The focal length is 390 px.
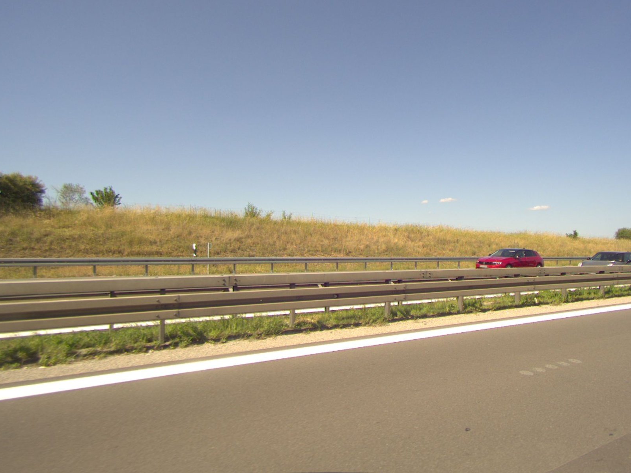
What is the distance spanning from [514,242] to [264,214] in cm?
2389

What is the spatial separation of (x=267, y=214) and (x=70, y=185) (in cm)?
1212

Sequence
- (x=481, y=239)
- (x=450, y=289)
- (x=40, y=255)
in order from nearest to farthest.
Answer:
(x=450, y=289) < (x=40, y=255) < (x=481, y=239)

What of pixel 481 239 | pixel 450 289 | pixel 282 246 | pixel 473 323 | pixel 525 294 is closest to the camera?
pixel 473 323

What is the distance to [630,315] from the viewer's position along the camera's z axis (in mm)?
7724

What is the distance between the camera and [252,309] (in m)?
5.86

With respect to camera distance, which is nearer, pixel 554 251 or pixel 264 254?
pixel 264 254

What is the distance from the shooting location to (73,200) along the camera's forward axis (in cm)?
2250

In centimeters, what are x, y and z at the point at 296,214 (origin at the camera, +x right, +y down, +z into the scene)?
(-135, -155, 2848)

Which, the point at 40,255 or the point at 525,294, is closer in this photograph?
the point at 525,294

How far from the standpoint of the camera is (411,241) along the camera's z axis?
3021 cm

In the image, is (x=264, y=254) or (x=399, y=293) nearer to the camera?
(x=399, y=293)

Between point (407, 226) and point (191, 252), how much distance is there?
61.0 ft

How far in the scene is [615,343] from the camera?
5.54m

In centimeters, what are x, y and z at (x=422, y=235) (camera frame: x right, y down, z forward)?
(895, -5, 3197)

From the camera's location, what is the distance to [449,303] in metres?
8.36

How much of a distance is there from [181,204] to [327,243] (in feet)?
34.9

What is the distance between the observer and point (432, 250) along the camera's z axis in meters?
30.0

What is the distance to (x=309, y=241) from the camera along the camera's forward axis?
25.9 meters

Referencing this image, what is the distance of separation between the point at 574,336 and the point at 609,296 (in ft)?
20.3

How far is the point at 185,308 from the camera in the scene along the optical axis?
533 cm

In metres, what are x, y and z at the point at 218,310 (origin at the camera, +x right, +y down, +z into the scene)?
(-1.38, 1.02, 5.61)

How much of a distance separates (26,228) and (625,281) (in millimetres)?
25106
